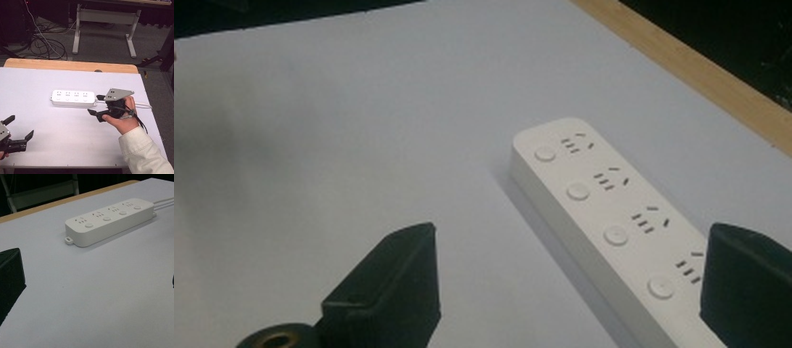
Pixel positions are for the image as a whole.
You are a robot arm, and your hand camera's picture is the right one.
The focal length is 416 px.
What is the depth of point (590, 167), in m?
0.296
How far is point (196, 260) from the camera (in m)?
0.259
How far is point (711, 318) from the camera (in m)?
0.101
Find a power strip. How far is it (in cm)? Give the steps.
Position in the image: (608, 224)
Opposite edges: (593, 282), (680, 213)
Size in pixels = √((680 − 593)² + (282 − 213)²) = 111 px
Actual size ≈ 7.4 cm
Depth = focal length × actual size / size in pixels = 416 × 7.4 / 111 = 27.7 cm
